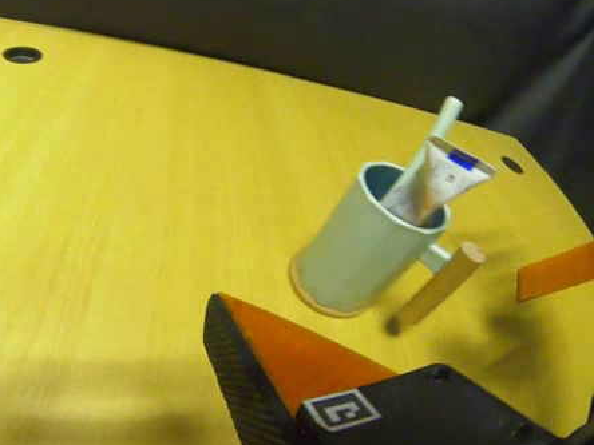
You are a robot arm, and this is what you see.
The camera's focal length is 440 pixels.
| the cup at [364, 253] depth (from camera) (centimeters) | 30.0 |
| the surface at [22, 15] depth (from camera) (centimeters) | 45.5 |
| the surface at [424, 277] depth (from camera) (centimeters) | 43.5 |
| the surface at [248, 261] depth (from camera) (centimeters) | 35.3 |
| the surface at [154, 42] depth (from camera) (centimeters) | 56.0 |
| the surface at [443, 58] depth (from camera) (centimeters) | 69.3 |
